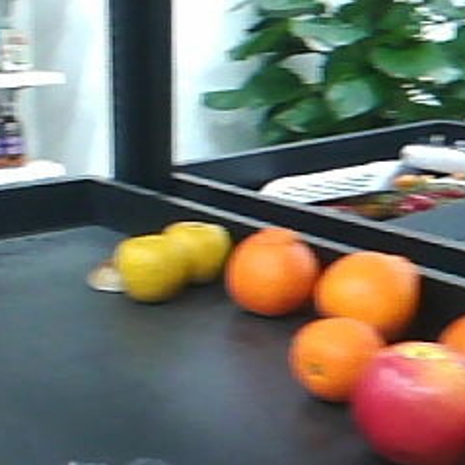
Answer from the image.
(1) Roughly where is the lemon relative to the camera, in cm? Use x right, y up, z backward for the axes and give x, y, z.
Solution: 4.6, 3.4, -106.5
